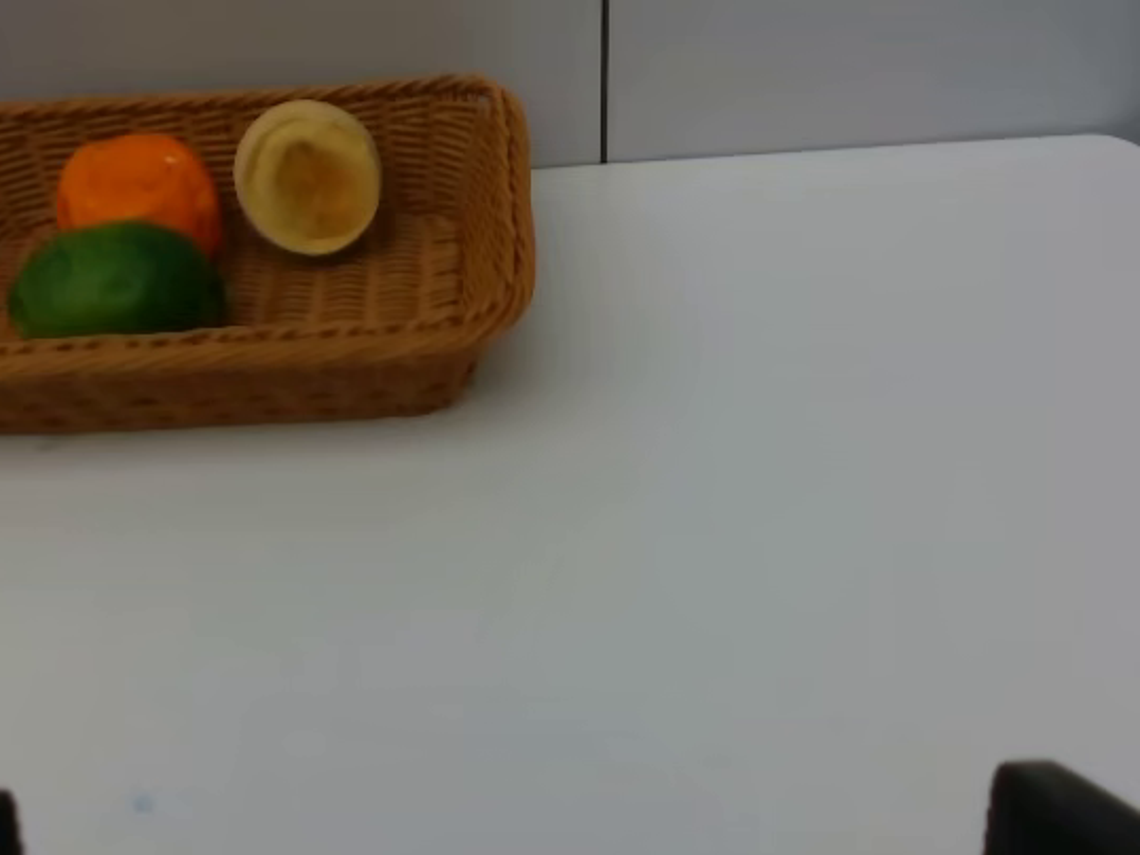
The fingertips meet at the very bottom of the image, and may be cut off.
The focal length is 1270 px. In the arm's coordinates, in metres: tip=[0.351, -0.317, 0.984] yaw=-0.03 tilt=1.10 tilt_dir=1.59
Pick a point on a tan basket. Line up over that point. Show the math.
Tan basket: pixel (381, 329)
Where the gripper would land: below the image
Gap right in the image ~ -0.052 m
Gap up in the image ~ 0.312 m
Image right, in the arm's axes = (cos(yaw), sin(yaw)) = (cos(-0.03), sin(-0.03)) = (1.000, -0.030)
Image up, in the arm's axes = (-sin(yaw), cos(yaw)) = (0.030, 1.000)
Move = gap right * image right + gap up * image up = -0.052 * (1.000, -0.030) + 0.312 * (0.030, 1.000) = (-0.043, 0.314) m
Target = tip + move = (0.351, -0.317) + (-0.043, 0.314) = (0.308, -0.003) m
Distance to move = sqrt((-0.043)**2 + 0.314**2) = 0.317 m
Lined up before moving (within 0.02 m)? 0.317 >= 0.02, so no
